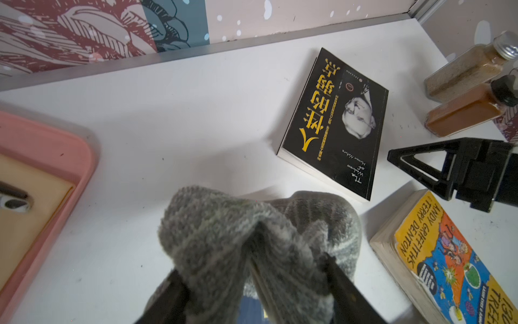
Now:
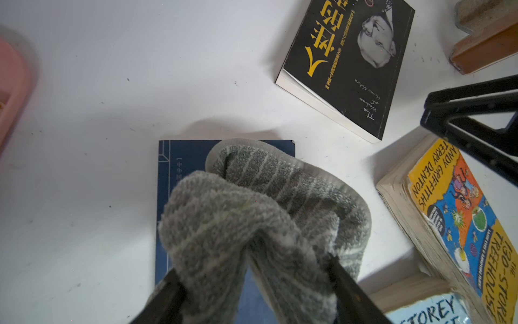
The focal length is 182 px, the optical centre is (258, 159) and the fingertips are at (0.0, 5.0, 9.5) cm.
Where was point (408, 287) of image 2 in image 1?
out of view
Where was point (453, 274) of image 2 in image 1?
out of view
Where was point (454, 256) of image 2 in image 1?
[449, 315]
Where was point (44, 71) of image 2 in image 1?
[103, 155]
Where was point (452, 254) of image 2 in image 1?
[445, 313]
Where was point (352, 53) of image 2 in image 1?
[338, 129]
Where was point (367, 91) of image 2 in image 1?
[353, 159]
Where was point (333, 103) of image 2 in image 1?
[324, 171]
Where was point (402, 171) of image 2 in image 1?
[390, 230]
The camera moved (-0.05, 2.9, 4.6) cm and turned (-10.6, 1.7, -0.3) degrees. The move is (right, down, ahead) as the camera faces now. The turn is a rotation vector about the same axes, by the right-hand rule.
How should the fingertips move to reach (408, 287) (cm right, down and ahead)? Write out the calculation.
Match in image 1: out of view, so can't triangulate
Depth by eye ≈ 21.1 cm
Right of the camera ≈ 17.5 cm
Down from the camera ≈ 14.0 cm
From the fingertips = (right, down, depth) - fingertips = (17.5, 14.0, 21.1) - (0.0, 5.0, 9.5) = (17.5, 9.0, 11.6) cm
Between the fingers? no
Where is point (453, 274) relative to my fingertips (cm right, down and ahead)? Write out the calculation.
Match in image 1: out of view, so can't triangulate
Depth by eye ≈ 19.3 cm
Right of the camera ≈ 20.9 cm
Down from the camera ≈ 11.5 cm
From the fingertips = (right, down, depth) - fingertips = (20.9, 11.5, 19.3) - (0.0, 5.0, 9.5) = (20.9, 6.5, 9.8) cm
Between the fingers? no
